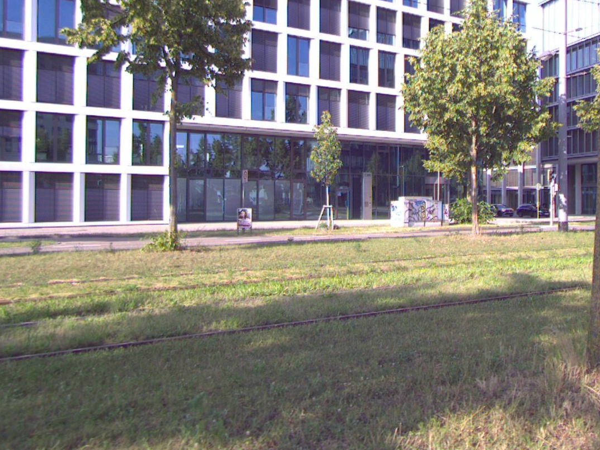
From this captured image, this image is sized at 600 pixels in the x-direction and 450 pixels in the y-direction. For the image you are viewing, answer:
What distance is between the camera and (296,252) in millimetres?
13184

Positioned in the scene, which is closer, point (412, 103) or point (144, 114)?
point (412, 103)

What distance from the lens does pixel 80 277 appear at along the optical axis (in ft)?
31.3

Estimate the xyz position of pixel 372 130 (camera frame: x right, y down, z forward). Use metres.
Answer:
(5.88, -7.36, 43.77)

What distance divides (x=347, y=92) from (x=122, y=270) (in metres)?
34.9

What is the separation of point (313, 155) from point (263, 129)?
14.5 metres

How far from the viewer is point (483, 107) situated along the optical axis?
17.2 m

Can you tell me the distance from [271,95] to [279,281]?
32.8 meters

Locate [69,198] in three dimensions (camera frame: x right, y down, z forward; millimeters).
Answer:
(-13953, -1606, 34411)

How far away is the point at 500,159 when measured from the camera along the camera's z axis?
18505 mm

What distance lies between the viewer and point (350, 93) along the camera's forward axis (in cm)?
4307

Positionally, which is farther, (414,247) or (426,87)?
(426,87)

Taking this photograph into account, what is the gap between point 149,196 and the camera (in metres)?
36.5

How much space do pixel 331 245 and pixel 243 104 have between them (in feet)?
86.6

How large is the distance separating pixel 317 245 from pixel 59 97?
84.8ft

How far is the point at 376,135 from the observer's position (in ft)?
145

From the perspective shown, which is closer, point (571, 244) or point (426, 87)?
point (571, 244)

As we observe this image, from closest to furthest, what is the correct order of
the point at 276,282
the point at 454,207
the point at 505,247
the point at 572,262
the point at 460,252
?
the point at 276,282 < the point at 572,262 < the point at 460,252 < the point at 505,247 < the point at 454,207

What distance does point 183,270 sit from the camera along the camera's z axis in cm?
1029

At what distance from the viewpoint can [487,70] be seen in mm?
17881

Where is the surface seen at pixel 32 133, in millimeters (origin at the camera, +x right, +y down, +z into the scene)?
(-15775, -5242, 33388)

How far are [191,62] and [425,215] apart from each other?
61.3 feet

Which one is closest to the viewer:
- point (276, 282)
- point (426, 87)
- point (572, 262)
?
point (276, 282)
